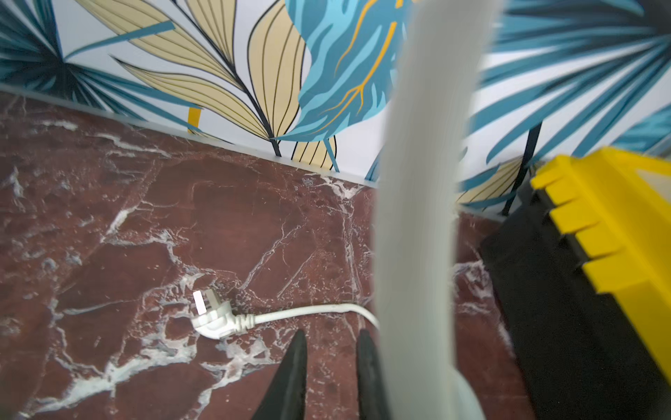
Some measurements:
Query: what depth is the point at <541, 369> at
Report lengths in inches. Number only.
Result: 9.5
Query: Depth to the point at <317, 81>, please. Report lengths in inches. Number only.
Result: 13.2
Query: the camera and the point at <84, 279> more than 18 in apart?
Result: no
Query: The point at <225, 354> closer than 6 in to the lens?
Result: no
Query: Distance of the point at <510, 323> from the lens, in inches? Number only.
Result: 11.3
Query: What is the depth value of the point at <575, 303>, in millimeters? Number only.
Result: 211
